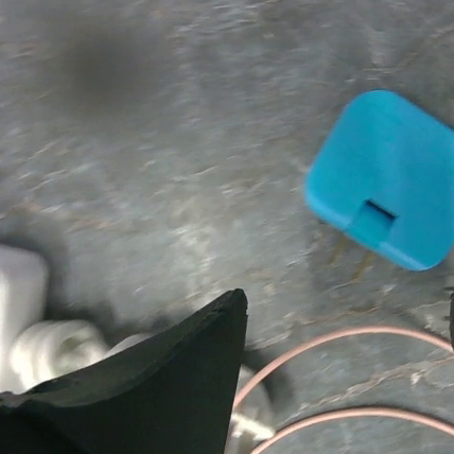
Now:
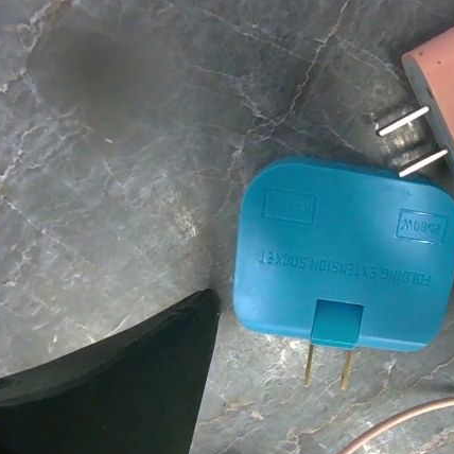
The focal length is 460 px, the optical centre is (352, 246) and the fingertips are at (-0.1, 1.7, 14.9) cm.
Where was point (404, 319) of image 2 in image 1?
[420, 239]
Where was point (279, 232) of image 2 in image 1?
[364, 137]
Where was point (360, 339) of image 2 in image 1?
[381, 246]
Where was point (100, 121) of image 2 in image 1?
[270, 20]
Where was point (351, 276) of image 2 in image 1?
[397, 191]
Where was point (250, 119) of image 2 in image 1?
[369, 62]
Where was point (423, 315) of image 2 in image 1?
[434, 242]
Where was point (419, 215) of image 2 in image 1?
out of view
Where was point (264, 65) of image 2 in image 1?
[396, 31]
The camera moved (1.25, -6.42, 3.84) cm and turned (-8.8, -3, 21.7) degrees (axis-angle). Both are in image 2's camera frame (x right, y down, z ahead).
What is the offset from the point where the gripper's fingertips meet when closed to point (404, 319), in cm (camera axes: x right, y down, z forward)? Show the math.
Same point in image 1: (420, 239)
Lens distortion: small
Without the rotation = (420, 239) rotated by (8.8, 3, -21.7) degrees = (425, 139)
Shift in y = 139 - 319 = -180 px
Pixels from centre = 139 - 246 = -107 px
Depth = (focal length * move down - pixels from centre * move ahead) / shift = (460 * (-6.42) - (-107) * 3.84) / (-180) = (-2953.2 - (-410.88)) / (-180) = -2542.32 / (-180) = 14.1 cm
Right of the camera = (x - centre x) * depth / focal length = (404 - 352) * 14.1 / 460 = 1.6 cm
Down from the camera = (y - centre y) * depth / focal length = (319 - 246) * 14.1 / 460 = 2.2 cm
From the fingertips = (right, down, depth) - fingertips = (1.6, 2.2, 14.1) - (-0.1, 1.7, 14.9) = (1.7, 0.5, -0.8) cm
Between the fingers? yes
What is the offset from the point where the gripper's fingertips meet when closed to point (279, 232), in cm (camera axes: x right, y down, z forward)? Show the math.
Same point in image 1: (364, 137)
Lens distortion: small
Without the rotation = (364, 137) rotated by (8.8, 3, -21.7) degrees = (332, 59)
Shift in y = 59 - 232 = -173 px
Pixels from centre = 59 - 246 = -187 px
Depth = (focal length * move down - pixels from centre * move ahead) / shift = (460 * (-6.42) - (-187) * 3.84) / (-173) = (-2953.2 - (-718.08)) / (-173) = -2235.12 / (-173) = 12.9 cm
Right of the camera = (x - centre x) * depth / focal length = (279 - 352) * 12.9 / 460 = -2.0 cm
Down from the camera = (y - centre y) * depth / focal length = (232 - 246) * 12.9 / 460 = -0.4 cm
From the fingertips = (right, down, depth) - fingertips = (-2.0, -0.4, 12.9) - (-0.1, 1.7, 14.9) = (-1.9, -2.1, -2.0) cm
Between the fingers? no
